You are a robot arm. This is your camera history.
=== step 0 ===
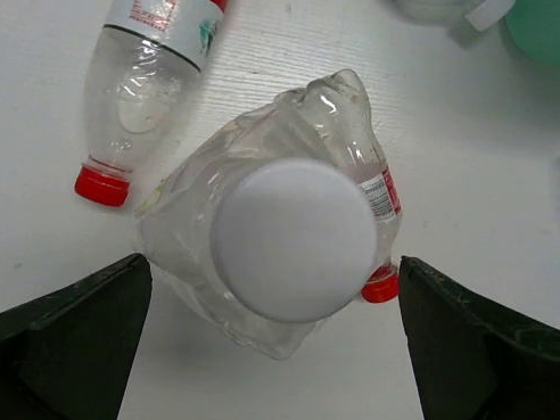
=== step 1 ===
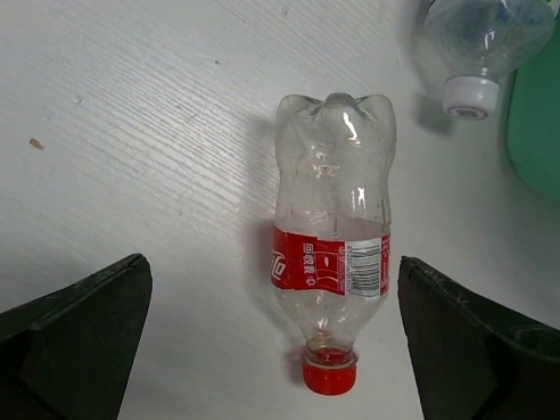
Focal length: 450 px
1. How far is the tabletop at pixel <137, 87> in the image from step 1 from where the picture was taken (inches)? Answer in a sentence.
The camera is 9.2 inches from the tabletop at pixel <137, 87> in the image from step 1.
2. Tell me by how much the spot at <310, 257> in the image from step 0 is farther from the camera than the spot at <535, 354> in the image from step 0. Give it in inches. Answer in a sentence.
I'd say 2.1 inches.
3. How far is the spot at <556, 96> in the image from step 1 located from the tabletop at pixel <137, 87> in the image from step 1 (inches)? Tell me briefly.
~9.8 inches
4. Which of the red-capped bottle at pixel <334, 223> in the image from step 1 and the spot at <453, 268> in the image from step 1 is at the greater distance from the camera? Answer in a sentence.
It would be the spot at <453, 268> in the image from step 1.
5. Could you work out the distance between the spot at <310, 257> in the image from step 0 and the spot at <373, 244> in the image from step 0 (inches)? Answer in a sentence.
It comes to 0.7 inches.
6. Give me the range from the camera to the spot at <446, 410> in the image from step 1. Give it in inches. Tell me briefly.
Close to 4.0 inches.
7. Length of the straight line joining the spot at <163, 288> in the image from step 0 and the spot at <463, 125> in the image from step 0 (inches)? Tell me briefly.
Estimated: 10.2 inches.
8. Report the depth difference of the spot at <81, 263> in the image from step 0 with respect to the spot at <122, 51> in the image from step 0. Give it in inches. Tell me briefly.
About 2.3 inches.
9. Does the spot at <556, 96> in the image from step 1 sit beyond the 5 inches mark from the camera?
Yes
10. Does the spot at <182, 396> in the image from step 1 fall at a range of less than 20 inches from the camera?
Yes
